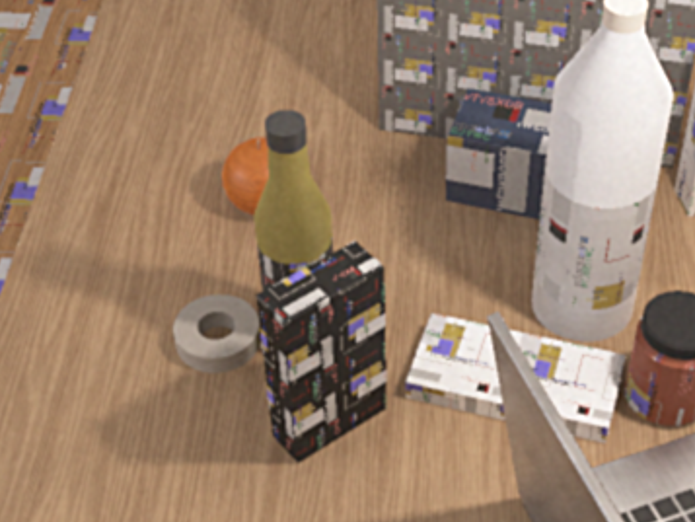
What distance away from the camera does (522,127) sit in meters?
1.23

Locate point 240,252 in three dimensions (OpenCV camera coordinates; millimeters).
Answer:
(-96, -8, 1238)

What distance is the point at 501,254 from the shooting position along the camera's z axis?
1.23 m

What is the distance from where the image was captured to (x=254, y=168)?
1.22 metres

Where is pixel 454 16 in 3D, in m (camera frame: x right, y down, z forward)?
(0.096, -0.219, 1.236)

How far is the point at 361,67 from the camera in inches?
55.98

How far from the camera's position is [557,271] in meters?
1.11

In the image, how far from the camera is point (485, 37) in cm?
124.4

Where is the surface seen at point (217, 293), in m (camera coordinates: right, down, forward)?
(-0.114, 0.028, 1.203)

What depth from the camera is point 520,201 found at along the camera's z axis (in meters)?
1.25

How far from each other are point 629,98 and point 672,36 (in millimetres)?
246

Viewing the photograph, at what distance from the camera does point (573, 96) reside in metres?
0.99

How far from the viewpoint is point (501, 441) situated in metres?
1.08
